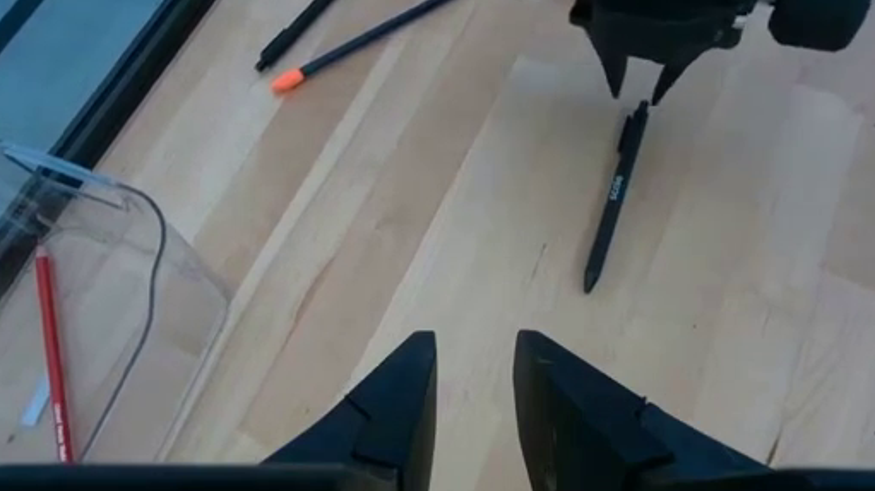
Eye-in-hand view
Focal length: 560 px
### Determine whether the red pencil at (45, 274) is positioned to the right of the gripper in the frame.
no

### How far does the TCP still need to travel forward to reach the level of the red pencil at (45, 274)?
0.249 metres ahead.

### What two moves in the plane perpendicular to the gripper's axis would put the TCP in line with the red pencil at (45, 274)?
The gripper should go 0.266 metres left and 0.075 metres down.

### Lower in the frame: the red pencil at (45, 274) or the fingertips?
The fingertips are lower in the frame.

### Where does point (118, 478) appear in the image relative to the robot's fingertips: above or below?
Point (118, 478) appears below the robot's fingertips in the image.

